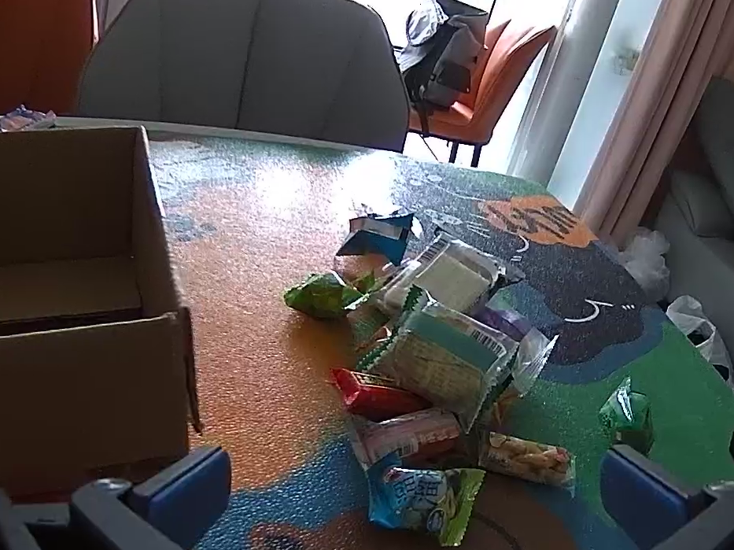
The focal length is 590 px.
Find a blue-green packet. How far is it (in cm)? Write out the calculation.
Position in the image: (424, 497)
Edges: (368, 492), (472, 509)
Apparent size = sqrt((472 - 368)^2 + (509 - 492)^2) = 105 px
True size ≈ 5.1 cm
Distance = focal length * true size / apparent size = 590 * 5.1 / 105 = 28.7 cm
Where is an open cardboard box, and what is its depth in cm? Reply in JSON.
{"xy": [7, 289], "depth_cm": 30.8}
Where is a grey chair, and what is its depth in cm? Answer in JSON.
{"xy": [251, 60], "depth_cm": 77.7}
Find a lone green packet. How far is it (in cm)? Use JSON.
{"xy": [628, 415], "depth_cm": 35.0}
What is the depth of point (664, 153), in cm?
195.4
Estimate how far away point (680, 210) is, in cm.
198.0
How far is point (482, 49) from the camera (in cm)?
197.5
